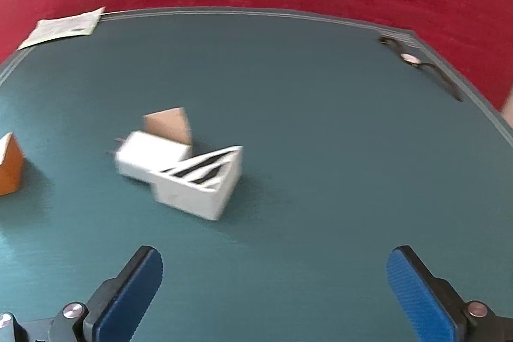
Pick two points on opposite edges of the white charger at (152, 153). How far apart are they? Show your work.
True size ~ 3.2 cm
Edge pixels: (143, 182), (158, 136)
Size in pixels = sqrt((158 - 143)**2 + (182 - 136)**2) = 48 px
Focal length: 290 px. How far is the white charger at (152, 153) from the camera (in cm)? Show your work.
Depth = focal length * true size / size in pixels = 290 * 3.2 / 48 = 19.3 cm
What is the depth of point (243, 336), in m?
0.131
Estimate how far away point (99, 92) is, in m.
0.254
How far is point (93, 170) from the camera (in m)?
0.187
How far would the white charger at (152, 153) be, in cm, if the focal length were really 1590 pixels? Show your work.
Depth = focal length * true size / size in pixels = 1590 * 3.2 / 48 = 106.0 cm
